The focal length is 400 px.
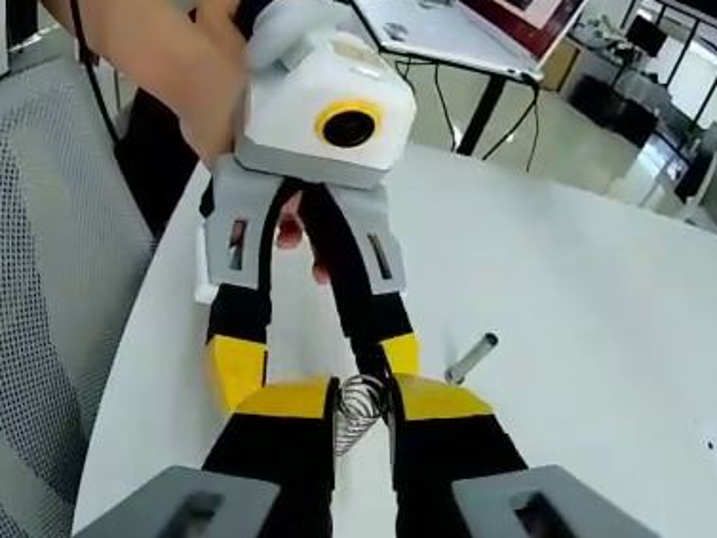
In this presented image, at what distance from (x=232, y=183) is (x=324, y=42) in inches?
2.92

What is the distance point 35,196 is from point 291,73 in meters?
0.177

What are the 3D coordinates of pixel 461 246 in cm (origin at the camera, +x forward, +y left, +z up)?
(45.5, -11.8, 2.5)

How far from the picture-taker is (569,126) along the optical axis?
3445 mm

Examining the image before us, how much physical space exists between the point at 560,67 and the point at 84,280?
5097 mm

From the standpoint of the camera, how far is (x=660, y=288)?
1.801 feet

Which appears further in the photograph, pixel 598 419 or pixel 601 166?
pixel 601 166

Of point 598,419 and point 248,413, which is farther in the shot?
point 598,419

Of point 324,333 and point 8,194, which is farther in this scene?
point 324,333

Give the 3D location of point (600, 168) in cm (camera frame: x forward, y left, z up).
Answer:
(284.8, -201.6, 77.2)

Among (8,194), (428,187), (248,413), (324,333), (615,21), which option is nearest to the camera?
(248,413)

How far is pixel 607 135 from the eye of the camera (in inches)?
148.78

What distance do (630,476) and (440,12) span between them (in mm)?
823

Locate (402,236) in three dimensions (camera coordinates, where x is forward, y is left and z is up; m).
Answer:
(0.434, -0.047, 0.035)

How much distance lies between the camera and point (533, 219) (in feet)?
1.839

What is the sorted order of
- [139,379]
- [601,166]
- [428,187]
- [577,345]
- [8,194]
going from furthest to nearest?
[601,166] > [428,187] > [577,345] > [139,379] > [8,194]

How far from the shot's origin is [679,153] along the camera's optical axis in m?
3.603

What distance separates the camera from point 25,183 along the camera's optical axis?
17.3 cm

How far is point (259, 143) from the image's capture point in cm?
16.1

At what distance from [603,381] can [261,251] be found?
384mm

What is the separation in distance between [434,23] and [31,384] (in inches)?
28.41

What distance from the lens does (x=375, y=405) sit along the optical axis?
0.125 m

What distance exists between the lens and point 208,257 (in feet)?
0.525
